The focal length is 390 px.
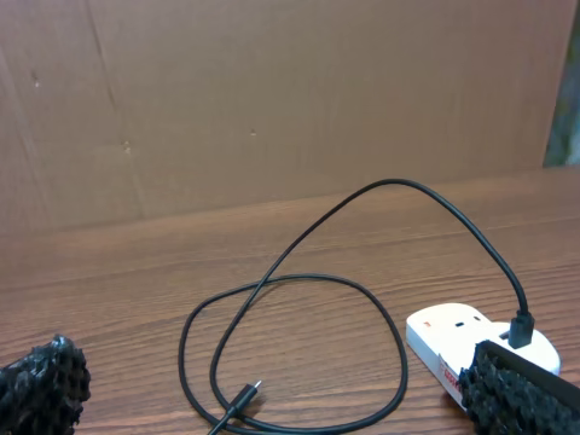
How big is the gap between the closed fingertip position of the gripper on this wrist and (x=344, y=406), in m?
0.23

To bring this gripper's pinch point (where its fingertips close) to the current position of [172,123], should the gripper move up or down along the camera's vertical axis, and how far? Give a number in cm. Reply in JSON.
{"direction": "up", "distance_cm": 17.4}

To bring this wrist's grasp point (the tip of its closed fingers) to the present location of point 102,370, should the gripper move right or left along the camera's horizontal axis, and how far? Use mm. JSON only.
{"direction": "left", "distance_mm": 164}

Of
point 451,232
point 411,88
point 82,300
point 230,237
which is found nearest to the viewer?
point 82,300

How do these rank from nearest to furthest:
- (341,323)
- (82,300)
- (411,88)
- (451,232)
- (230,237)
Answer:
(341,323), (82,300), (451,232), (230,237), (411,88)

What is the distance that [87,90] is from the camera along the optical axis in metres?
0.55

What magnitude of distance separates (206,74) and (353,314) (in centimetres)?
39.0

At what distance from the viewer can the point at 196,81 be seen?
557 millimetres

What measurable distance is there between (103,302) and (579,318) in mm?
471

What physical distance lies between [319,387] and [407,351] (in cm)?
8.2

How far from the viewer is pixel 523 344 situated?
9.71 inches

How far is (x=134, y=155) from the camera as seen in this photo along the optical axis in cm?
59.2

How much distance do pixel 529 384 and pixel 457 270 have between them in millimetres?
379

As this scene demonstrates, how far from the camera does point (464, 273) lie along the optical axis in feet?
1.38

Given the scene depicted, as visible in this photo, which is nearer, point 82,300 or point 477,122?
point 82,300

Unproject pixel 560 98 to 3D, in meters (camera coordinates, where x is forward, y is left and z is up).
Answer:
(0.614, -0.421, 0.186)

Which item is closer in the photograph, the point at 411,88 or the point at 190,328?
the point at 190,328

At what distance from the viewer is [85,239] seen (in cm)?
58.2

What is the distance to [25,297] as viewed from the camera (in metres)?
0.46

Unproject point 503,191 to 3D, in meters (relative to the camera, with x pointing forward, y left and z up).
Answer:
(0.592, -0.320, 0.039)

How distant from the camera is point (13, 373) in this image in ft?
0.23

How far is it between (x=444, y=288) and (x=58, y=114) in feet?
1.85

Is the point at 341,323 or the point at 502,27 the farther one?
the point at 502,27

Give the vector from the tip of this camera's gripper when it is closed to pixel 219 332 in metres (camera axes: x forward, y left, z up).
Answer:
(0.278, 0.065, -0.076)

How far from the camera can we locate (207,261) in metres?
0.49

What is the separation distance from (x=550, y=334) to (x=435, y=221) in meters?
0.22

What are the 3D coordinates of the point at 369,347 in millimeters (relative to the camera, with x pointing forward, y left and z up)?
(339, -68, -112)
